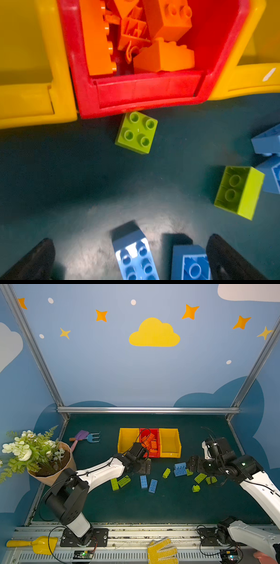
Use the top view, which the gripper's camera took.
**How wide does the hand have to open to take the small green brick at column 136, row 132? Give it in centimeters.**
Probably around 3.4 cm.

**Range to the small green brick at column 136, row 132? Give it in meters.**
Its depth is about 0.147 m.

